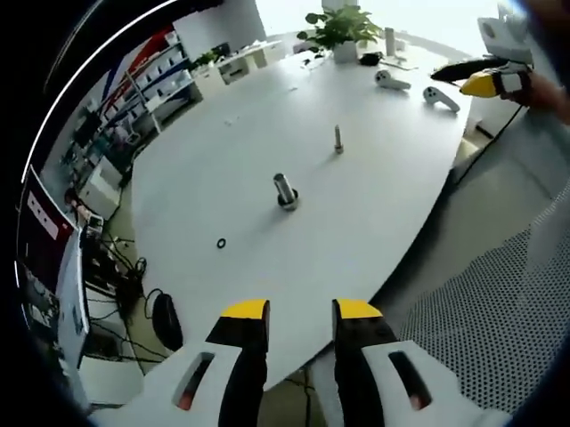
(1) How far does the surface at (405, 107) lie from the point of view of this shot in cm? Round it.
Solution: approximately 40cm
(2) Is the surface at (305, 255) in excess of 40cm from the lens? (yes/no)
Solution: no
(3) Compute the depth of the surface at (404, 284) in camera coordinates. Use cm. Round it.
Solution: approximately 22cm
